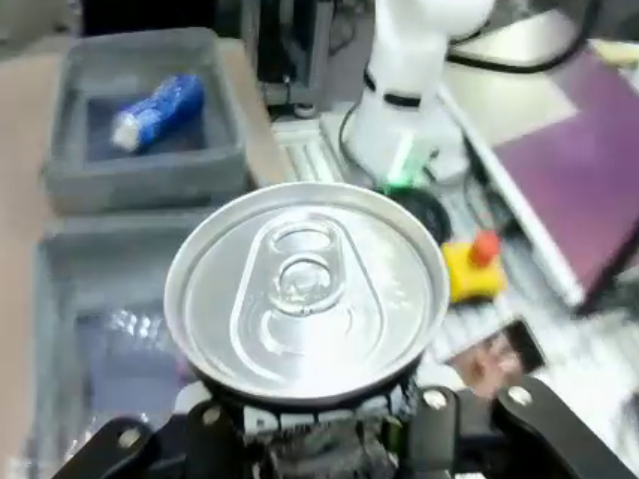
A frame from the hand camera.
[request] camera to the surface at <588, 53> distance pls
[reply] The z-distance from the camera to the surface at <588, 53> is 102.1 cm.
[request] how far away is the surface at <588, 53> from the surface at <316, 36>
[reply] The direct distance between the surface at <316, 36> and the surface at <588, 53> works out to 113.5 cm.
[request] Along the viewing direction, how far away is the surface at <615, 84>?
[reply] The camera is separated from the surface at <615, 84> by 96.3 cm.
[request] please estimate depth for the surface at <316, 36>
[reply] Looking through the camera, the surface at <316, 36> is about 191.9 cm away.
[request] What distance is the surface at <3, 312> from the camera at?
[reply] The surface at <3, 312> has a depth from the camera of 49.3 cm.
